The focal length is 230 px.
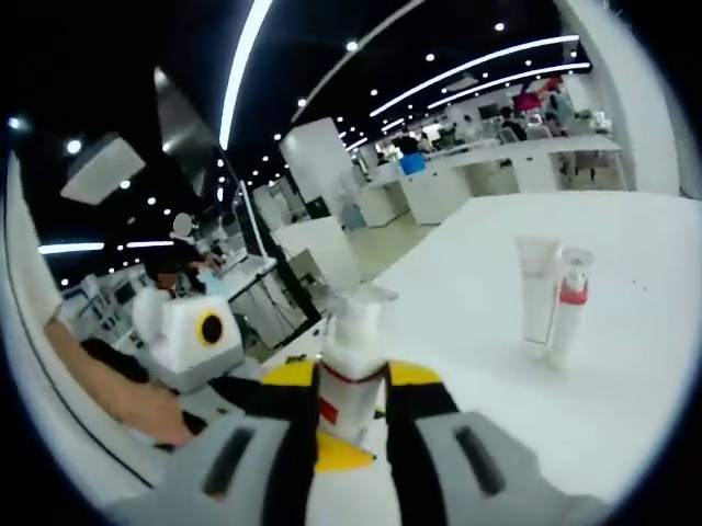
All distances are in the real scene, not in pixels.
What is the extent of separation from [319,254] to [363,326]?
2.02 metres

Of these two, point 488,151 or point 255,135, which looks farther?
point 255,135

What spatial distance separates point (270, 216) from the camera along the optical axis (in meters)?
5.10

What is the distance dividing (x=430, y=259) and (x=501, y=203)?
45.3 cm

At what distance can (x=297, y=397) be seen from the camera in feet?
0.25

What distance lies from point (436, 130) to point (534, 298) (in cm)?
595.2

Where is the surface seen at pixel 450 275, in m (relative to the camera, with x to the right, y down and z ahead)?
(0.237, 0.037, 0.523)

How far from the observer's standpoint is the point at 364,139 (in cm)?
516.2

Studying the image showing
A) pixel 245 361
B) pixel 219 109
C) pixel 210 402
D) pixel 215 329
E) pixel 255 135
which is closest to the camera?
pixel 210 402

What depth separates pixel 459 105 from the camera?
4.35 meters

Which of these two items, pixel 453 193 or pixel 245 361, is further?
pixel 453 193

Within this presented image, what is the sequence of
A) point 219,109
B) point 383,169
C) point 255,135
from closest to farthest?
point 219,109 → point 383,169 → point 255,135

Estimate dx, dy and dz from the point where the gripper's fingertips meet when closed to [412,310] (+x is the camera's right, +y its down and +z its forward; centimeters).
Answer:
(11.8, 5.3, 34.6)

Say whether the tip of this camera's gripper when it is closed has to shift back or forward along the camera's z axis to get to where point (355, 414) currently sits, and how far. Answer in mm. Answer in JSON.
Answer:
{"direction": "back", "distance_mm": 30}

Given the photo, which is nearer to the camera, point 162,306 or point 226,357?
point 162,306

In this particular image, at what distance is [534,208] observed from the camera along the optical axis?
1.934 ft

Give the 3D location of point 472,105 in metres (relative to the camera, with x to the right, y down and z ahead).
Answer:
(2.961, -3.841, 4.150)

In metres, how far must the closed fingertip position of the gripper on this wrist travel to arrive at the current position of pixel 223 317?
0.11

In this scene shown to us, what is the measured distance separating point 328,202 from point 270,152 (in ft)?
7.01

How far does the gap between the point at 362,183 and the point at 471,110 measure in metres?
3.66

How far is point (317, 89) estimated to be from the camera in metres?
2.88

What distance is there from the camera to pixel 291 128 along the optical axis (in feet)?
13.67

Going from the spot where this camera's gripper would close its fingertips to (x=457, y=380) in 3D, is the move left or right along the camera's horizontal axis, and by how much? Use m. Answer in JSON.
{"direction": "right", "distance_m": 0.141}

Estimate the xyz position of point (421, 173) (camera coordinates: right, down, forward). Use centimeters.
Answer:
(83.8, -105.5, 256.2)

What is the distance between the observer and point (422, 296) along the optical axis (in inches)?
19.77

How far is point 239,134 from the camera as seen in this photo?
3335 mm

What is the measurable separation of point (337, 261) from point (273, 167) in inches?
156.74
